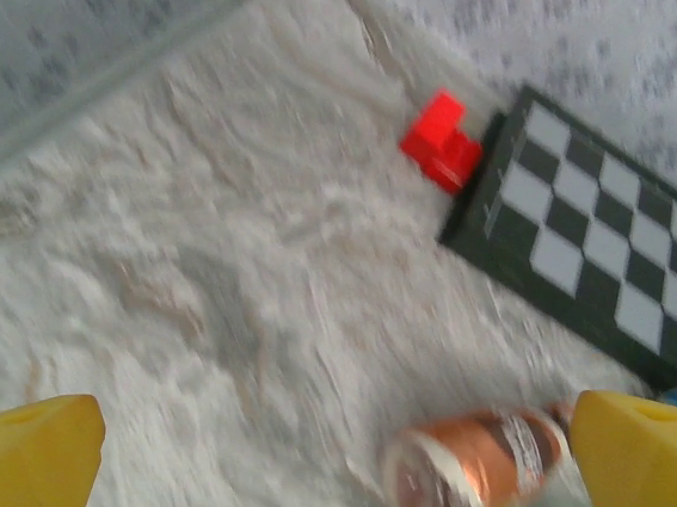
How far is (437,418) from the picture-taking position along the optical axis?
317 mm

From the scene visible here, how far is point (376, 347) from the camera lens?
0.321 meters

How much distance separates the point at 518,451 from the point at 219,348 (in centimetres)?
18.2

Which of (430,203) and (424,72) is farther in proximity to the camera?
(424,72)

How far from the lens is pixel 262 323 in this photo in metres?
0.300

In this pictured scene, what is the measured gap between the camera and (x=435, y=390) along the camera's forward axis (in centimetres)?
32.4

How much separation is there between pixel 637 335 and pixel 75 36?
472 millimetres

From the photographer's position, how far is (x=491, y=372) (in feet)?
1.131

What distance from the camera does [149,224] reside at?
0.299 meters

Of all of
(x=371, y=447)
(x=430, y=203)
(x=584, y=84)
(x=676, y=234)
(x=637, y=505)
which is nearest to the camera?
(x=637, y=505)

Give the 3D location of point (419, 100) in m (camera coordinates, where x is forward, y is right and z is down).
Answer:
(0.428, 0.074, -0.140)

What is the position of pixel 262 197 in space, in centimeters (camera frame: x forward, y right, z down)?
(33.5, -5.5, -4.0)

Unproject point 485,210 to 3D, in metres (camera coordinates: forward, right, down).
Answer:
(0.348, 0.109, -0.032)

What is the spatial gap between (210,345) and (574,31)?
1.357 ft

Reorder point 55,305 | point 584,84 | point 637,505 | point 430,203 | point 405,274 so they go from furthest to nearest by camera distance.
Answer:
point 584,84 → point 430,203 → point 405,274 → point 55,305 → point 637,505

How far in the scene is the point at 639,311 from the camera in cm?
36.3

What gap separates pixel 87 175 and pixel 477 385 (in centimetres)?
30.1

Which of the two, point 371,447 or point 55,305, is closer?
point 55,305

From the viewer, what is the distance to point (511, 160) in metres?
0.379

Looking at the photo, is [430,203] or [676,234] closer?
[430,203]

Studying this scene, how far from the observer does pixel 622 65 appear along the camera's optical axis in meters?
0.422

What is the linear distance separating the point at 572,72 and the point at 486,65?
0.273ft

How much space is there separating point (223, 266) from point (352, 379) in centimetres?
11.2
